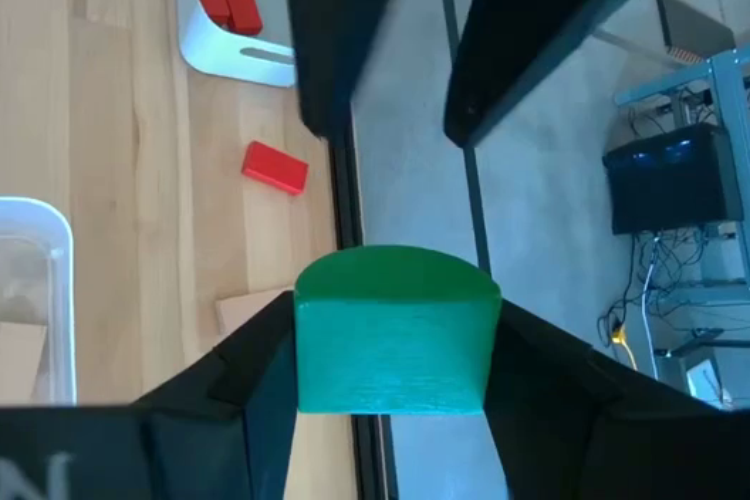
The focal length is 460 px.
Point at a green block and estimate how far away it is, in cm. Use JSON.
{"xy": [397, 306], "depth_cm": 8.8}
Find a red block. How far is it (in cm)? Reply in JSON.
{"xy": [270, 166], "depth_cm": 43.6}
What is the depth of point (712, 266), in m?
2.390
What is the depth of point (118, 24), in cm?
38.8
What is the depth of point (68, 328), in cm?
28.5
